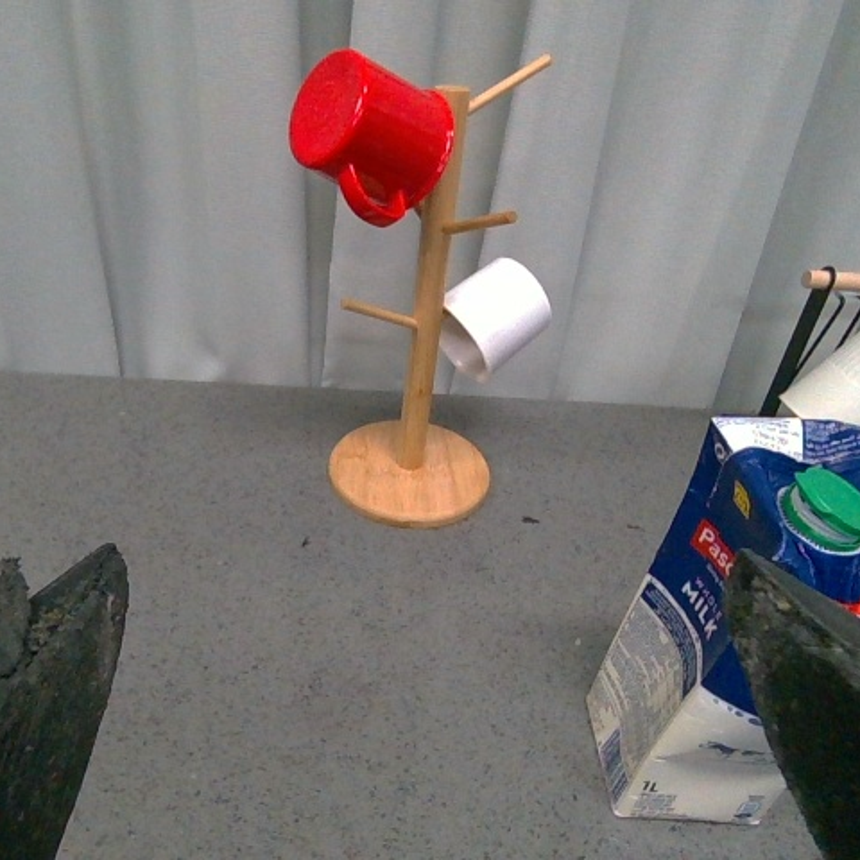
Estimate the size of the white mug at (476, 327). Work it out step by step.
Actual size ≈ 8.7 cm
Edge pixels: (446, 355), (532, 278)
Apparent size = √((532 - 446)² + (355 - 278)²) = 115 px
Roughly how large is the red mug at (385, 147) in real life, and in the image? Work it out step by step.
Actual size ≈ 9.3 cm
Edge pixels: (294, 102), (439, 175)
Apparent size = √((439 - 294)² + (175 - 102)²) = 162 px
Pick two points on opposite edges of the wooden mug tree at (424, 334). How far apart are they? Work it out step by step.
Actual size ≈ 29.2 cm
Edge pixels: (396, 525), (461, 86)
Apparent size = √((461 - 396)² + (525 - 86)²) = 444 px
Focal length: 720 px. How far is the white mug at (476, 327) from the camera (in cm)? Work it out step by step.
Distance from the camera = focal length · actual size / apparent size = 720 · 8.7 / 115 = 54.5 cm
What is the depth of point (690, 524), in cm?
31.6
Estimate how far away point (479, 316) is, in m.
0.49
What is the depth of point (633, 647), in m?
0.36
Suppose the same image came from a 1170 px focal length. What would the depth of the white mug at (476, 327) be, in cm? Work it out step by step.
Distance from the camera = focal length · actual size / apparent size = 1170 · 8.7 / 115 = 88.5 cm
